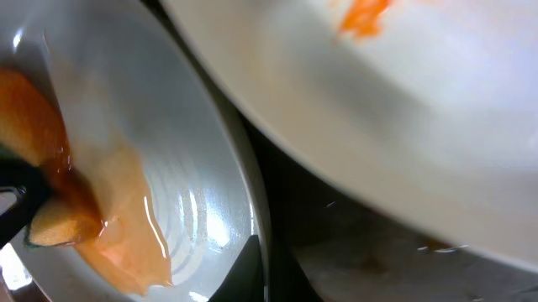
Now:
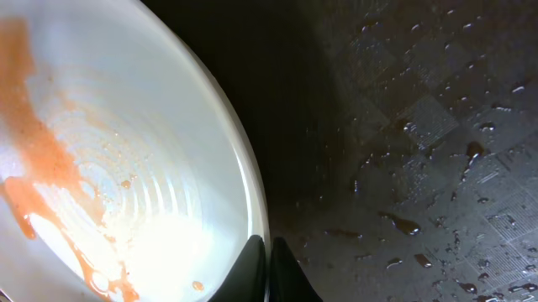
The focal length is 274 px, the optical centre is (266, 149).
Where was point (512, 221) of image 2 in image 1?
out of view
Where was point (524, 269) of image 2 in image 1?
out of view
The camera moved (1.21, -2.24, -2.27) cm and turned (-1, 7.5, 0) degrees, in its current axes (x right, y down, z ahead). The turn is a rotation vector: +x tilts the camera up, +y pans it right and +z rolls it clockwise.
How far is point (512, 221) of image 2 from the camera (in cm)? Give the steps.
Match in image 1: out of view, so can't triangulate
Depth by eye ≈ 8.1 cm
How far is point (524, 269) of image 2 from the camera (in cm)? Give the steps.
Match in image 1: out of view, so can't triangulate
Depth by eye ≈ 8.4 cm
